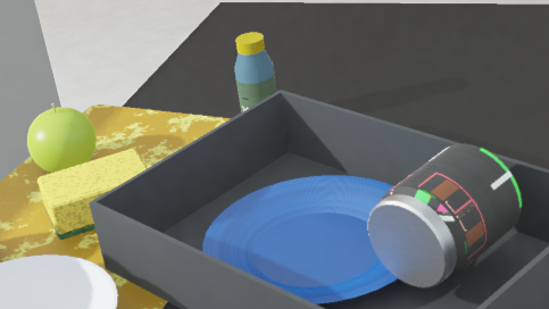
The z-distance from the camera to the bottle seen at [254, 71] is 119.4 centimetres.
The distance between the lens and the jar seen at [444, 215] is 87.4 centimetres.
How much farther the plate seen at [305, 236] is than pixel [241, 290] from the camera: 14.4 centimetres.
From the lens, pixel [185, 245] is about 91.9 centimetres away.
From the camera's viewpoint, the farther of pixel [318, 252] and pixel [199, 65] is pixel [199, 65].
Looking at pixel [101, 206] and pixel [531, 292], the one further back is pixel [101, 206].
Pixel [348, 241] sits 101.2 centimetres from the camera.
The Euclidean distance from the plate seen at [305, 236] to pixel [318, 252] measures 3.1 centimetres.
